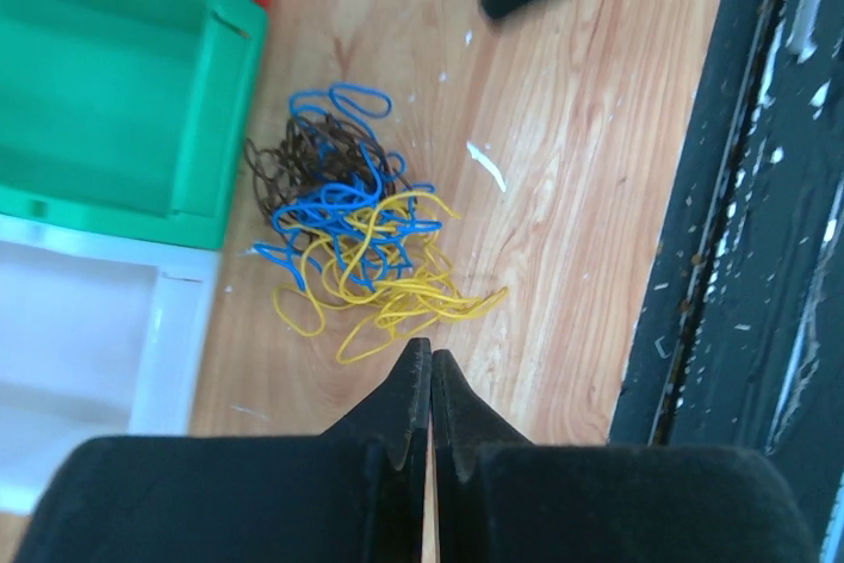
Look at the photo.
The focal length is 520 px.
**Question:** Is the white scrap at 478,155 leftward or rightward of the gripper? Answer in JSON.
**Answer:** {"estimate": "right"}

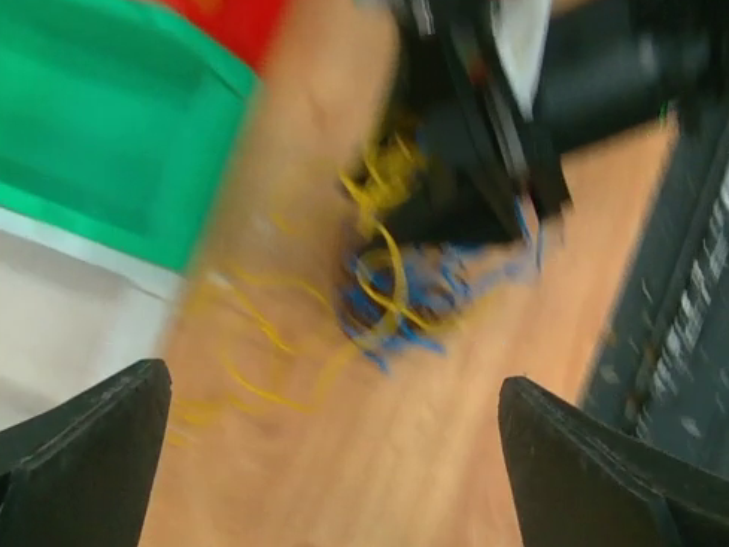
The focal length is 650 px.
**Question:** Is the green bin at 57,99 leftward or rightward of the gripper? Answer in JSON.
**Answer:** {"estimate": "left"}

